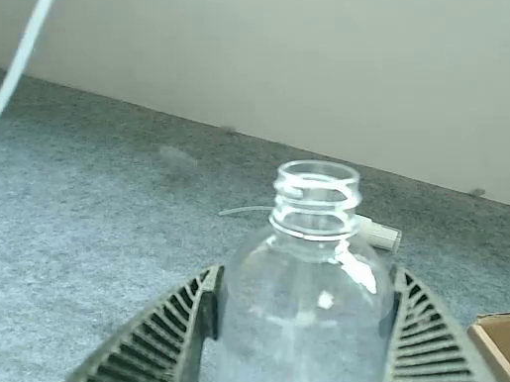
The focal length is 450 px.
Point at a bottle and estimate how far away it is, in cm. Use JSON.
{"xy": [307, 297], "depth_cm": 10.7}
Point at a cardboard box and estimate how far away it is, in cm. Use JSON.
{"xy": [505, 338], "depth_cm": 24.6}
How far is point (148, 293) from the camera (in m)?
0.287
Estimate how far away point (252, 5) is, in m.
0.446
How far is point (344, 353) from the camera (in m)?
0.107
